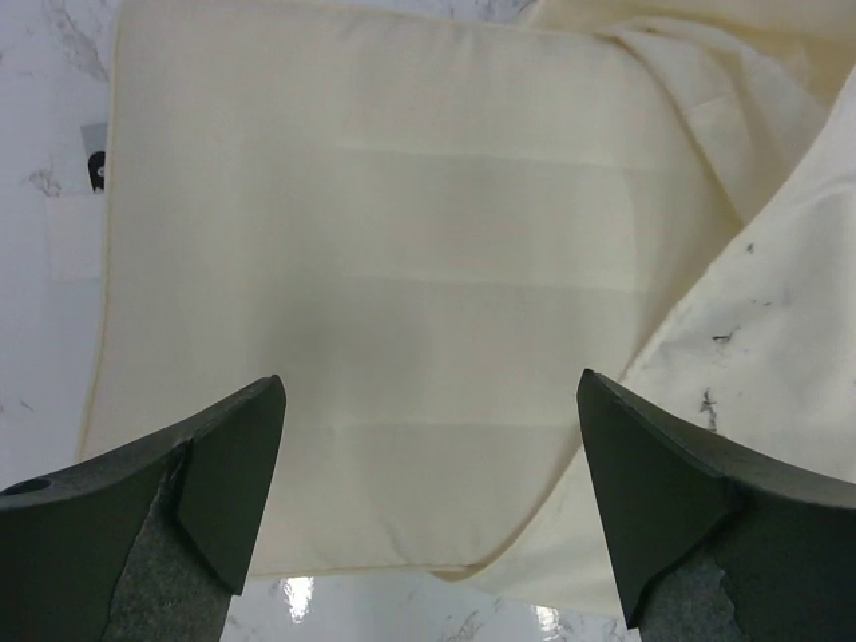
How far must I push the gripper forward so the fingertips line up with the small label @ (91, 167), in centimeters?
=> 18.5 cm.
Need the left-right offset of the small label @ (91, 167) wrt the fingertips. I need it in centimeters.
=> Left: 20.1 cm.
